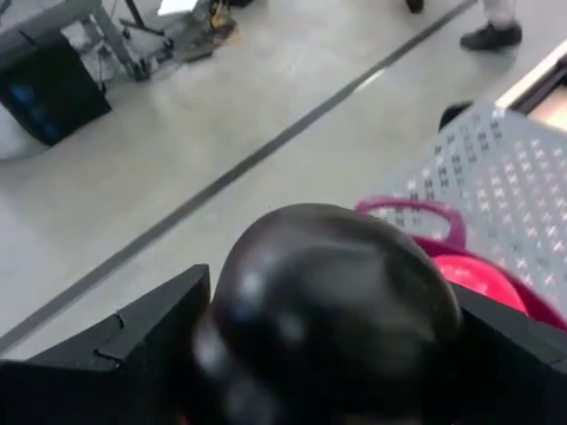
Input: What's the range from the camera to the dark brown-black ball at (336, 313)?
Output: Around 6.4 cm.
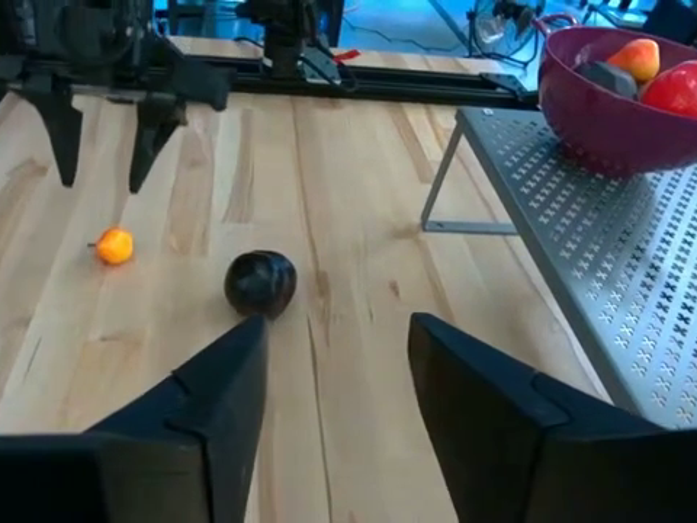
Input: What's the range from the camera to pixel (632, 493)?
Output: Around 4.9 cm.
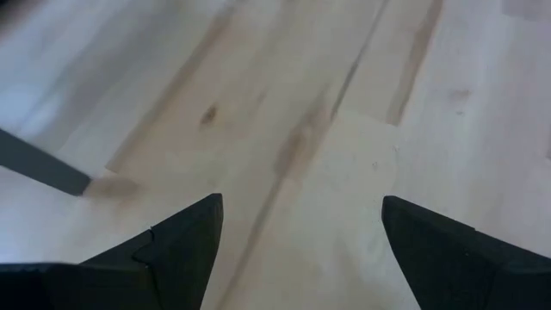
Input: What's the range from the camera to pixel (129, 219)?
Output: Around 17.6 cm.
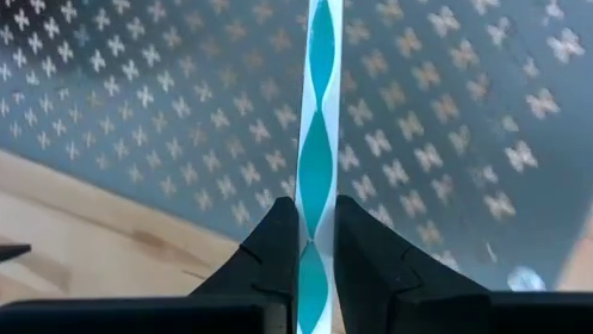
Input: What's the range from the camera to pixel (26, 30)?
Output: Around 16.3 cm.
